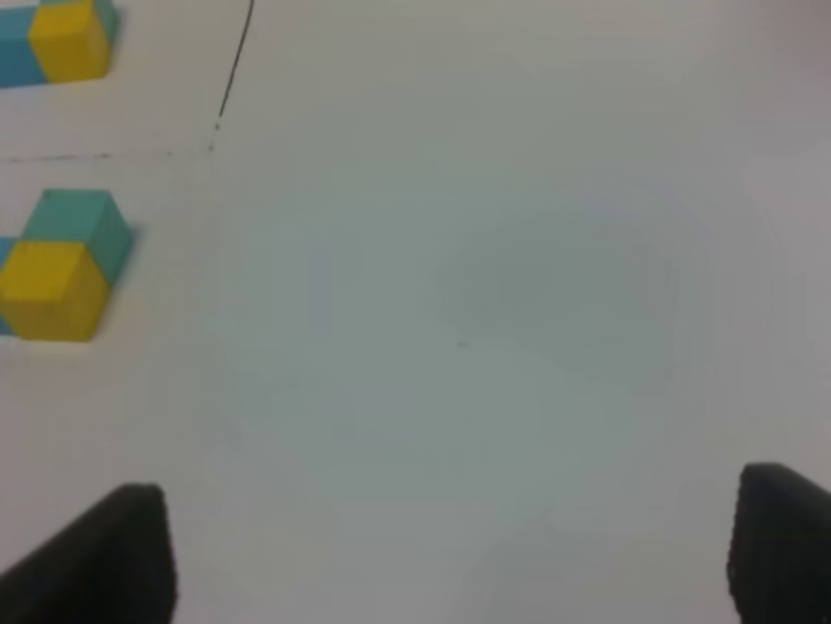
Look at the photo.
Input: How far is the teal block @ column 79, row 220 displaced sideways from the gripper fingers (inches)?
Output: Around 6.3 in left.
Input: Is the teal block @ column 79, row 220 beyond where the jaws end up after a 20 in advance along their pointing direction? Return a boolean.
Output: false
